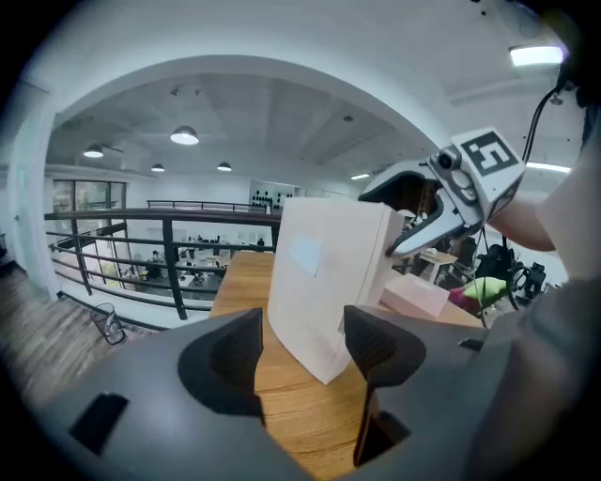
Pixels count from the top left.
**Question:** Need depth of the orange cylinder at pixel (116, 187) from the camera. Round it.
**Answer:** can't see any orange cylinder

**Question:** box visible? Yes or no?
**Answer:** yes

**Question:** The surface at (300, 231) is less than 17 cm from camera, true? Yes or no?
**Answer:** no

